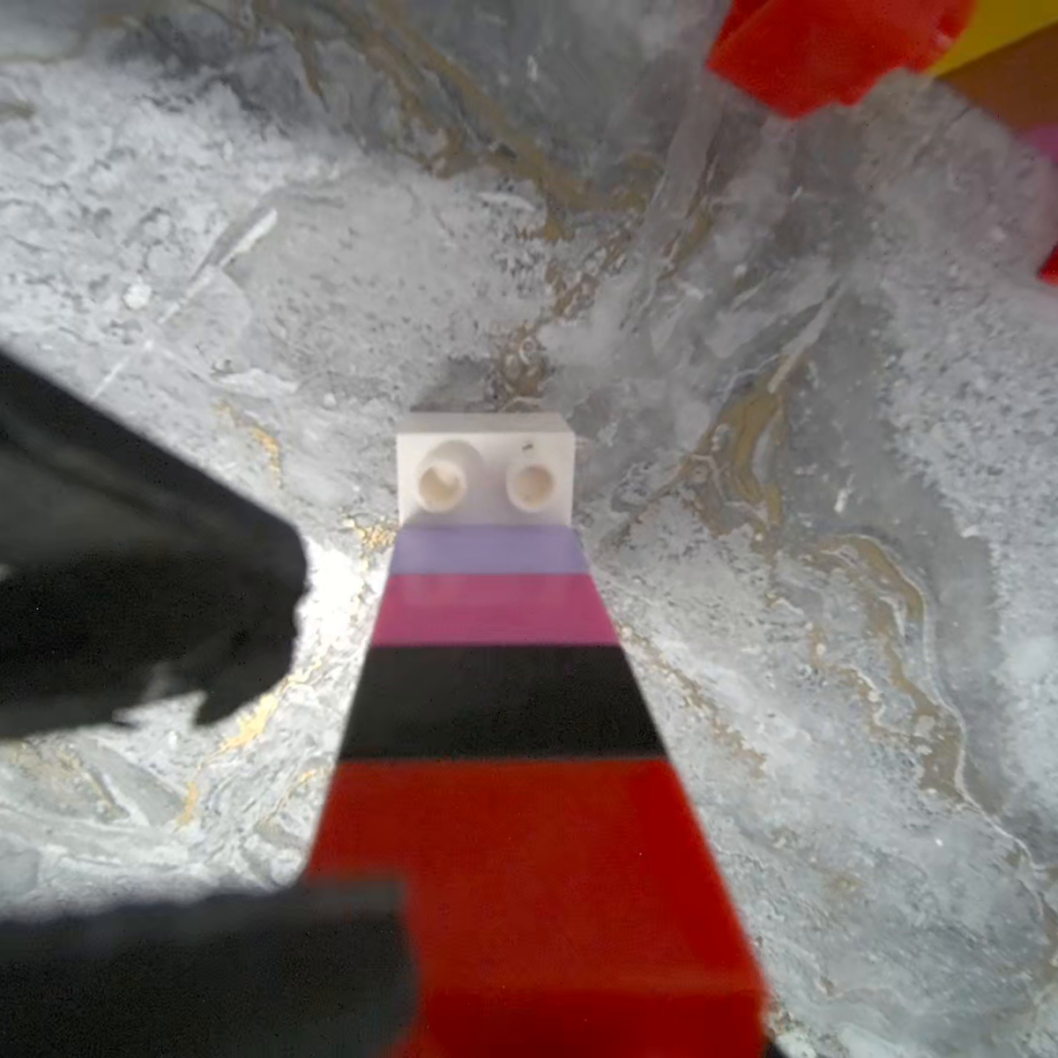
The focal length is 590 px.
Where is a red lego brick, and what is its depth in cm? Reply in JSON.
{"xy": [803, 53], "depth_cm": 8.8}
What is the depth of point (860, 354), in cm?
12.1
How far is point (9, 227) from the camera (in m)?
0.11
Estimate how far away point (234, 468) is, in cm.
12.3
